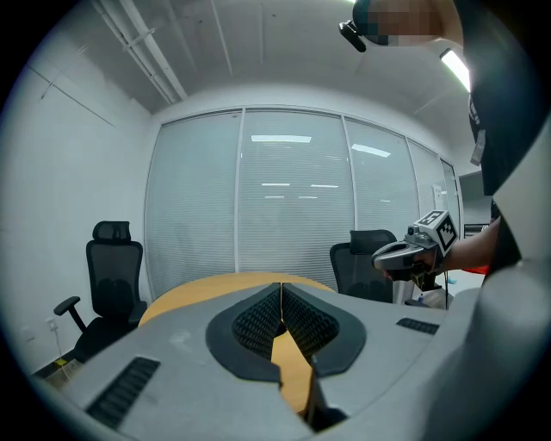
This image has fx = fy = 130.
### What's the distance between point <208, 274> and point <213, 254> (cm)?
20

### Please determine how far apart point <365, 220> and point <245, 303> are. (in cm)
139

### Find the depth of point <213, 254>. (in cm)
107

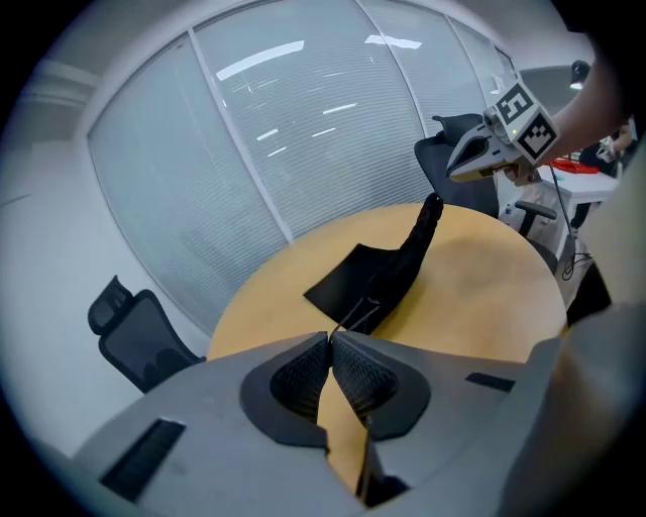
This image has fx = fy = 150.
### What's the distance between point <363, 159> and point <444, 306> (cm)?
86

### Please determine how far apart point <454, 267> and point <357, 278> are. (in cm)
23

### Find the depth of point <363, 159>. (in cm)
77

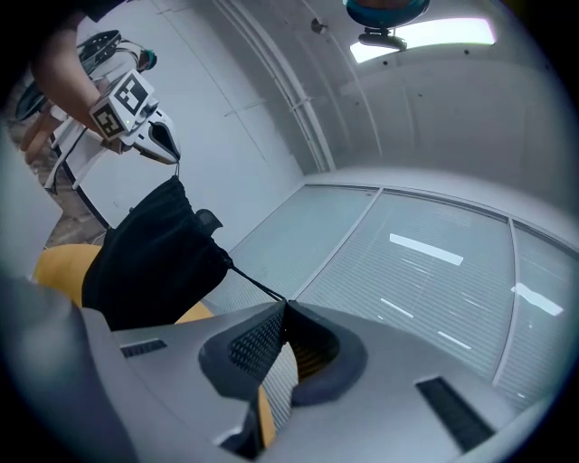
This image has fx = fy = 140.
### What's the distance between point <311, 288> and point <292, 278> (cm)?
16

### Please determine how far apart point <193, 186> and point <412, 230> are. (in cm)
205

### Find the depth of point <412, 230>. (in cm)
70

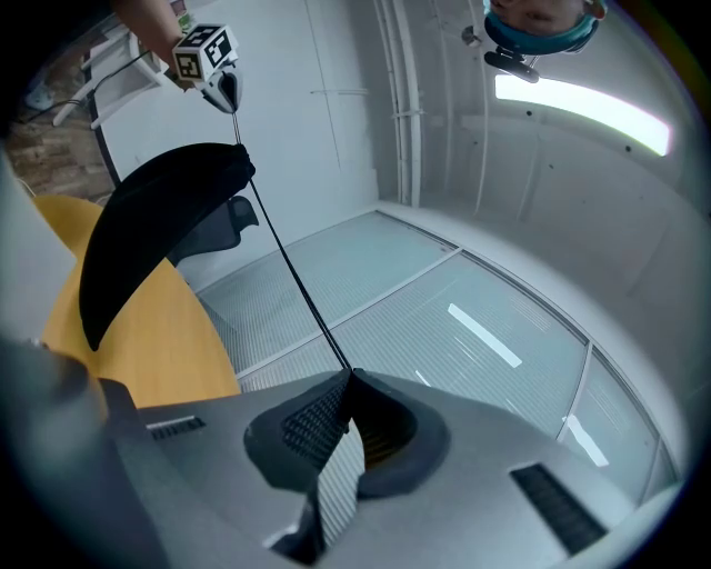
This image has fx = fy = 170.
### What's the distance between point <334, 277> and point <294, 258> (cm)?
49

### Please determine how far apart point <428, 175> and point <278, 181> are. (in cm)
182

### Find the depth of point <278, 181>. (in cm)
134

